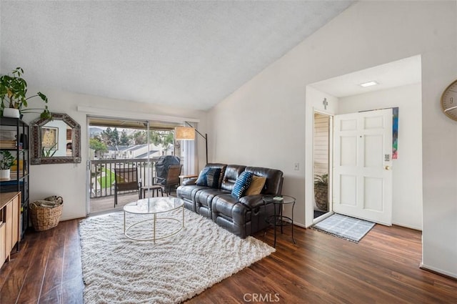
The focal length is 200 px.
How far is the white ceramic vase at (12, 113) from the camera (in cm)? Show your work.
Edges: (2, 112), (20, 113)
Physical size ≈ 22.2 cm
Size in the image = √((20 - 2)² + (113 - 112)²) = 18 px
Depth = focal length × physical size / size in the image = 200 × 22.2 / 18 = 246.7 cm
